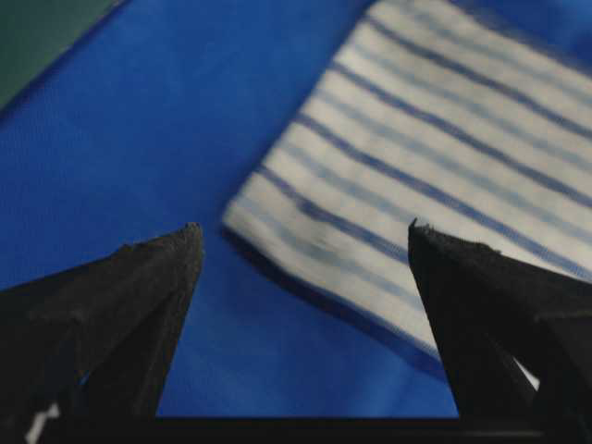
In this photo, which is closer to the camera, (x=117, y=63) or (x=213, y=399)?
(x=213, y=399)

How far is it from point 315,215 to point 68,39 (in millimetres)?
117

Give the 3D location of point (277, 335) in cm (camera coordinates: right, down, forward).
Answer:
(-0.3, 3.9, 19.4)

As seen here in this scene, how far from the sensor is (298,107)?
0.228 metres

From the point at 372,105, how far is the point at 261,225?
0.067m

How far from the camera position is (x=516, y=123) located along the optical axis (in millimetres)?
228

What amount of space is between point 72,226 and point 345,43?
129mm

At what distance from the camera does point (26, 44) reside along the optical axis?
0.716 ft

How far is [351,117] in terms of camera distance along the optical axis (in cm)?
22.8

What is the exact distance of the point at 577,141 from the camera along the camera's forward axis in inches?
8.83

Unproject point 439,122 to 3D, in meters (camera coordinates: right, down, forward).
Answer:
(0.060, -0.037, 0.229)

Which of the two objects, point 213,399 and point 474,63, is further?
point 474,63

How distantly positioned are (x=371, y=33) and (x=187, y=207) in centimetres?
10.7

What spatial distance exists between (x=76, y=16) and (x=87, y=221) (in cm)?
8.4

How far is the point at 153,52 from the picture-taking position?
0.233m

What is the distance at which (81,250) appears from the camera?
0.202 metres

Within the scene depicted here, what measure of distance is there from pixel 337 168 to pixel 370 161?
0.043 feet

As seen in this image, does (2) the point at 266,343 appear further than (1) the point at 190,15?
No

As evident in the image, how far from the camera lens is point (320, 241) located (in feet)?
0.681

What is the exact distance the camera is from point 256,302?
19.8 centimetres

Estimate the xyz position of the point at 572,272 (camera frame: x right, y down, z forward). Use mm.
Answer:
(101, 19, 207)
